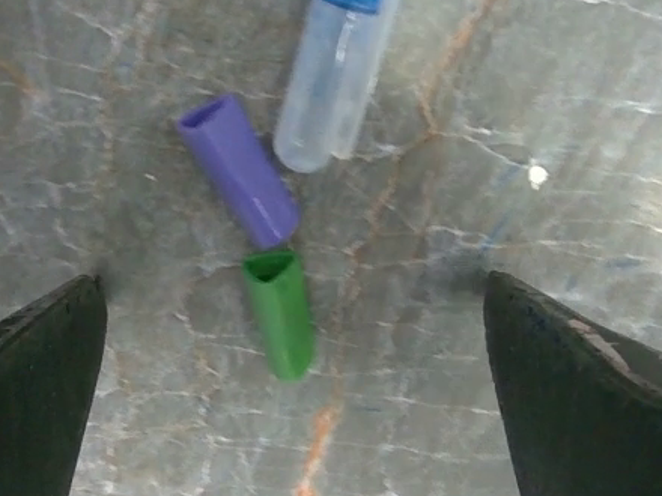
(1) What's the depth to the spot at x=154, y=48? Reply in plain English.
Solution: Estimated at 12.0 cm.
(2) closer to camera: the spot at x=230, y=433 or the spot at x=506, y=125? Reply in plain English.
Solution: The spot at x=506, y=125 is nearer the lens.
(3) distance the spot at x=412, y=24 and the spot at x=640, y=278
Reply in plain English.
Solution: Roughly 8.3 cm in a straight line.
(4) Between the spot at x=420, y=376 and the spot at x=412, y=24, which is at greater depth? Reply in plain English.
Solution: The spot at x=420, y=376 is the farther one.
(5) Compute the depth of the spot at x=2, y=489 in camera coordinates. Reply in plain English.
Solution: About 9.7 cm from the camera.
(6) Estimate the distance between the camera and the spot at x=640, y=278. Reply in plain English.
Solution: It's about 15.6 cm away.
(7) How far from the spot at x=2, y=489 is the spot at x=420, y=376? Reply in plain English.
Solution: They're about 10.3 cm apart.
